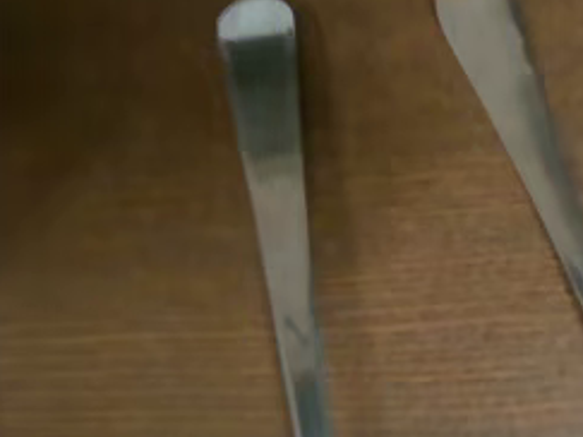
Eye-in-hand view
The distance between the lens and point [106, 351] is 0.202m.
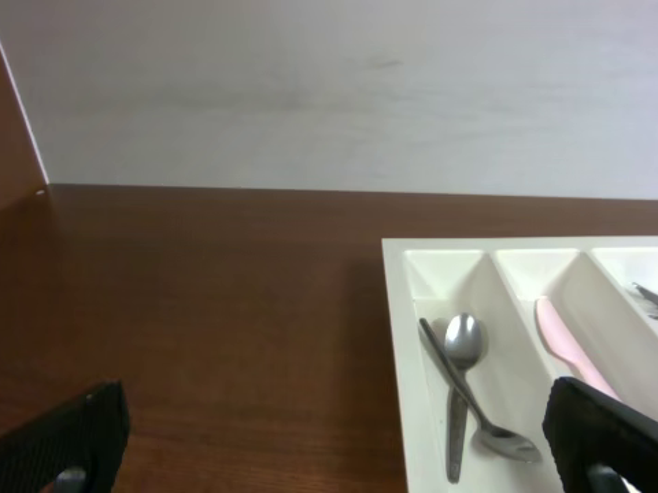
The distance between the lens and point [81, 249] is 0.515m.
